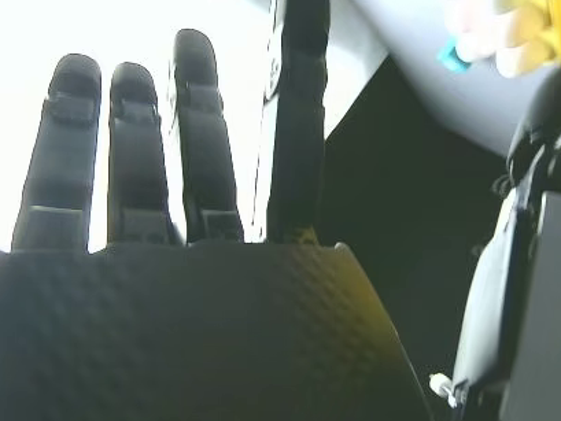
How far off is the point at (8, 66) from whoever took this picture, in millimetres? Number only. 419
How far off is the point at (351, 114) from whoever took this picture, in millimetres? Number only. 724
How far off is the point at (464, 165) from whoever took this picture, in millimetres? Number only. 819
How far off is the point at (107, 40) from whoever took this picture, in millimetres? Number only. 459
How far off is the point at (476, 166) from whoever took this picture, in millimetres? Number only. 808
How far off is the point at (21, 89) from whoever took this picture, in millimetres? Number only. 434
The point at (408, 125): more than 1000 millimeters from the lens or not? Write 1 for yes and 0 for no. 0
